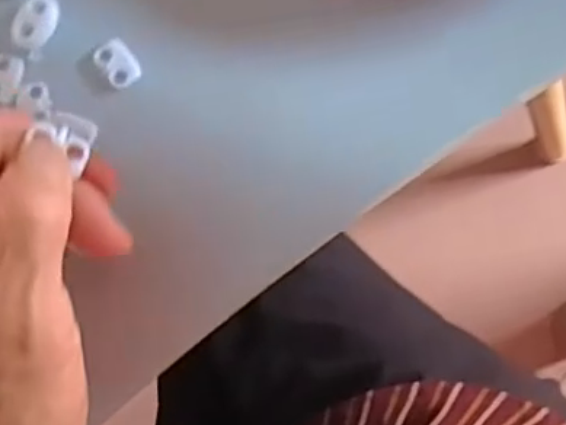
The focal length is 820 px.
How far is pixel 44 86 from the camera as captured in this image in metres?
0.306

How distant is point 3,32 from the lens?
0.312 metres

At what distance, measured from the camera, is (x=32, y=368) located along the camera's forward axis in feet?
0.680

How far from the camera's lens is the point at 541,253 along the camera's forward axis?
1.034 m

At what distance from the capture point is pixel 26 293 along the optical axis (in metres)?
0.206

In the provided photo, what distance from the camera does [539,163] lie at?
3.327ft

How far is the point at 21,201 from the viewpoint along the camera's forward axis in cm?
21.3
